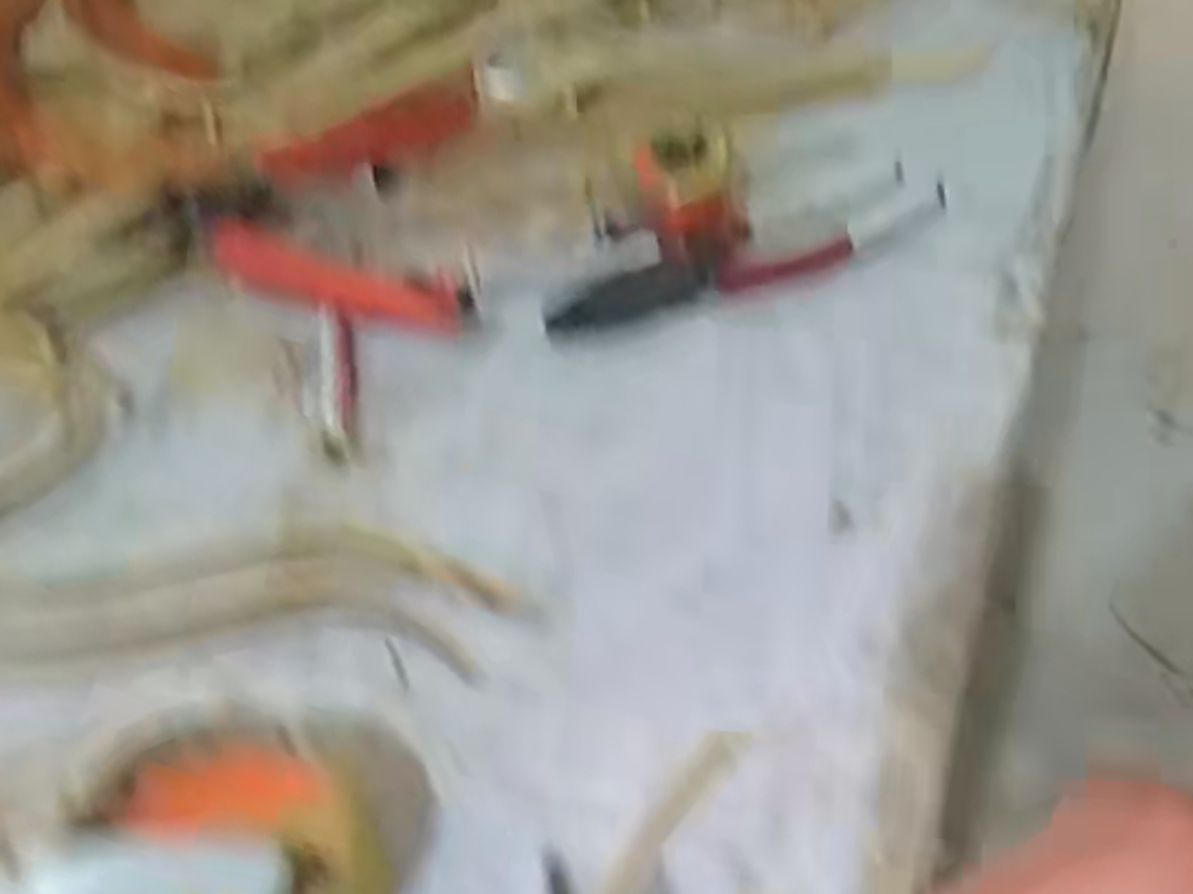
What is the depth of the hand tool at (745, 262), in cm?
51.9
